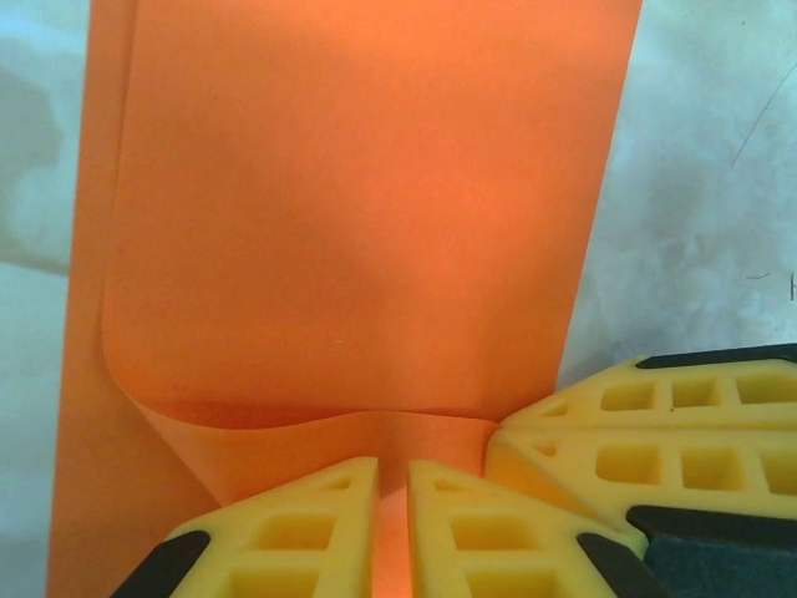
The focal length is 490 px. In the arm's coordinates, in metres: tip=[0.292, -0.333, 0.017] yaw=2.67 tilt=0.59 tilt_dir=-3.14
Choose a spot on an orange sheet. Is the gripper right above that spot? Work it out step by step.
Orange sheet: at (333, 221)
Spot straight below the gripper: (387, 475)
Error right in the picture ≈ -0.011 m
Error up in the picture ≈ 0.050 m
Picture right, in the arm's axes = (cos(yaw), sin(yaw)) = (cos(2.67), sin(2.67)) = (-0.891, 0.454)
Picture up, in the arm's axes = (-sin(yaw), cos(yaw)) = (-0.454, -0.891)
Move = error right × picture right + error up × picture up = -0.011 × (-0.891, 0.454) + 0.050 × (-0.454, -0.891) = (-0.013, -0.050) m
Goal = tip + move = (0.292, -0.333) + (-0.013, -0.050) = (0.279, -0.383) m
Distance to move = √((-0.013)² + (-0.050)²) = 0.052 m
Lined up (within 0.02 m)? 0.052 ≥ 0.02, so no
